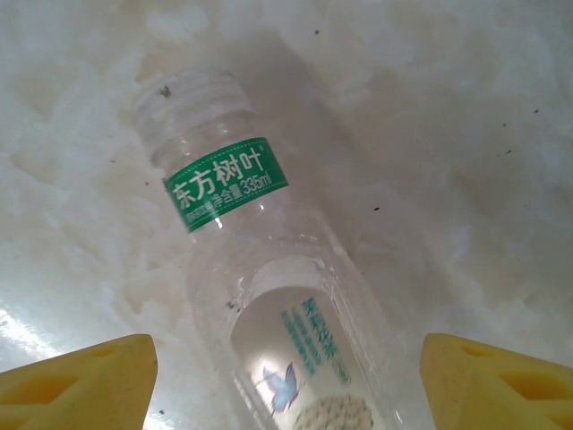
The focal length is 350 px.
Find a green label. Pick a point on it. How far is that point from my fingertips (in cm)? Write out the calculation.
Where the fingertips would meet: pixel (289, 351), depth ≈ 9.3 cm
Green label: pixel (242, 172), depth ≈ 11.1 cm
Forward = object depth − fingertip depth = 11.1 − 9.3 = 1.8 cm
Right of the fingertips ≈ -1.5 cm
Down from the fingertips ≈ -5.0 cm
Distance = √(forward² + right² + down²) = √(1.8² + (-1.5)² + (-5.0)²) = 5.5 cm
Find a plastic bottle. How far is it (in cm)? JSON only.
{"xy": [303, 347], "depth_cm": 10.0}
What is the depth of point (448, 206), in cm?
16.0
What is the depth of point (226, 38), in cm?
15.2
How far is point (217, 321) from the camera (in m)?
0.108
